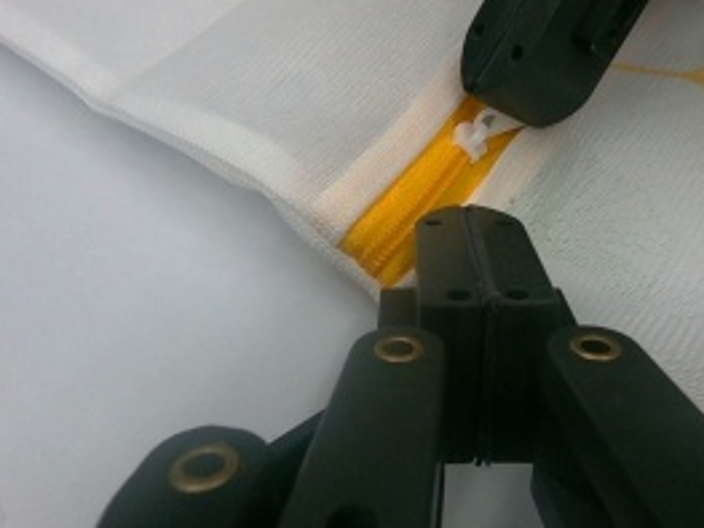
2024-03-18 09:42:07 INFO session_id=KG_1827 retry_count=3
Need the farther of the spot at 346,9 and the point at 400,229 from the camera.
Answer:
the spot at 346,9
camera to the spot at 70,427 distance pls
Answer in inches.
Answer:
~4.3 inches
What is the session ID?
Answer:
The session ID is KG_1827.
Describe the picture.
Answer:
Black gripper fingers are near a piece of white fabric with a yellow strip and a small white piece on it, resting on a pale surface.
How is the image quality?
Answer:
The image is low resolution and a bit soft, with dim, uneven lighting.
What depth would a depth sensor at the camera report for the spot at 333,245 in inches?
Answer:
~4.3 inches
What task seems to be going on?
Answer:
Handling a piece of white fabric
